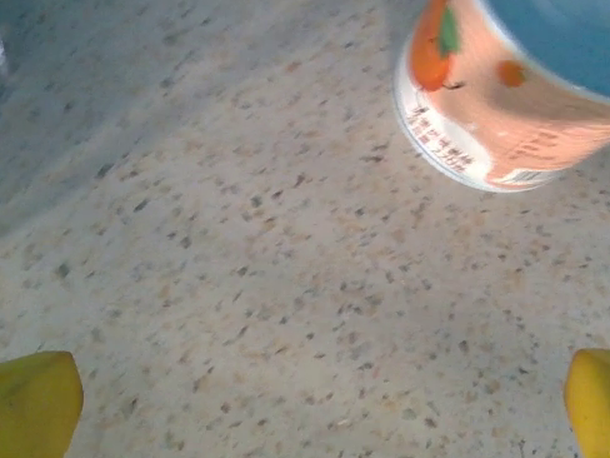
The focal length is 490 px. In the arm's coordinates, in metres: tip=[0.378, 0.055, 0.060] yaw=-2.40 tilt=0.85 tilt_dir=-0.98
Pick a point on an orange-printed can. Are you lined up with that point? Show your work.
Orange-printed can: at (551, 40)
Where the gripper would land if lowered vertically: (291, 381)
Gap right in the picture: about 0.053 m
Gap up in the picture: about 0.075 m
Picture right, in the arm's axes = (cos(yaw), sin(yaw)) = (cos(-2.40), sin(-2.40)) = (-0.737, -0.675)
Picture up, in the arm's axes = (-sin(yaw), cos(yaw)) = (0.675, -0.737)
Move = gap right * picture right + gap up * picture up = 0.053 * (-0.737, -0.675) + 0.075 * (0.675, -0.737) = (0.012, -0.091) m
New position = tip + move = (0.378, 0.055) + (0.012, -0.091) = (0.390, -0.036) m
Length of the move = sqrt(0.012^2 + (-0.091)^2) = 0.092 m
Lined up (within 0.02 m)? 0.092 >= 0.02, so no
